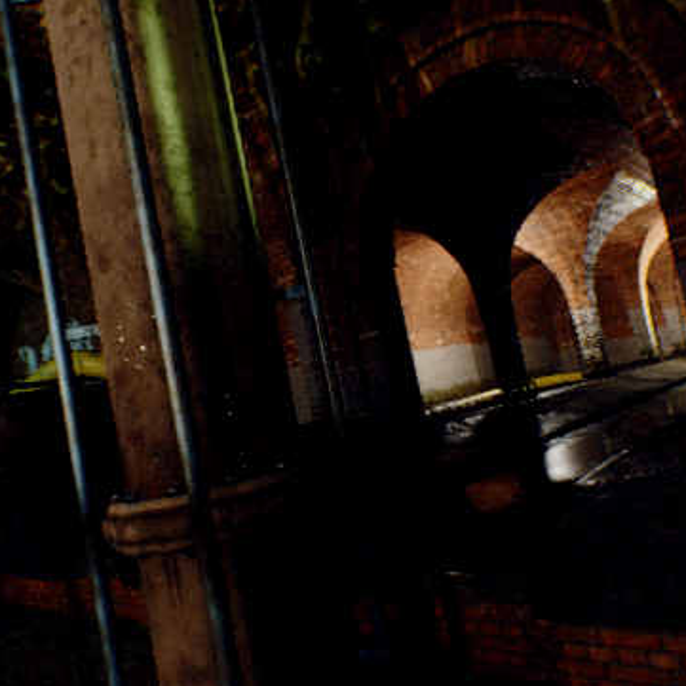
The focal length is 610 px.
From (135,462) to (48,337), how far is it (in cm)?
1110

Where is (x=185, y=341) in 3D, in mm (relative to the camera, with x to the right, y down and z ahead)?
(-819, -3, 3076)

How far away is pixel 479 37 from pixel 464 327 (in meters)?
15.1

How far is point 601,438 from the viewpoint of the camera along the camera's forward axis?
7868mm

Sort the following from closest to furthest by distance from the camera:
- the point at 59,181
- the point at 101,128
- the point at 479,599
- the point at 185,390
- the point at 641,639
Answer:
the point at 185,390 → the point at 101,128 → the point at 641,639 → the point at 479,599 → the point at 59,181

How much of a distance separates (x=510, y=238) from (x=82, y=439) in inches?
405

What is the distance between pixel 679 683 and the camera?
3.38 m

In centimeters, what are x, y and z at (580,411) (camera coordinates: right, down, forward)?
(410, 122, 1082)

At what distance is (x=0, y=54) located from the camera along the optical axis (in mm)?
5199

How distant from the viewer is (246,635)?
2.93 meters

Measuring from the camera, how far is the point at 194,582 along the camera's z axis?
2952 millimetres

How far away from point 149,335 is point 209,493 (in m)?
0.87

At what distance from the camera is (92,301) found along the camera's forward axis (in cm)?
1064

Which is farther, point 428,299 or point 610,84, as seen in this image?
point 428,299

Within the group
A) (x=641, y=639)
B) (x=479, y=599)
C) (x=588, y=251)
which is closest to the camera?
(x=641, y=639)

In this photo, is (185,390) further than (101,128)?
No

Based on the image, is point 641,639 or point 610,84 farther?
point 610,84

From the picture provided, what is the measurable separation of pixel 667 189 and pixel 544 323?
21.7m

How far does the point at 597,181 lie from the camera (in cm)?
1385

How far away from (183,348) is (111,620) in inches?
64.1

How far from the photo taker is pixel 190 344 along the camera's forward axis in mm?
3081

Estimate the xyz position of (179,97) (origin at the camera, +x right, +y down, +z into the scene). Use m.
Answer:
(-0.90, -1.32, 3.29)

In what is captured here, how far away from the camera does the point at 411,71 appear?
6809 mm
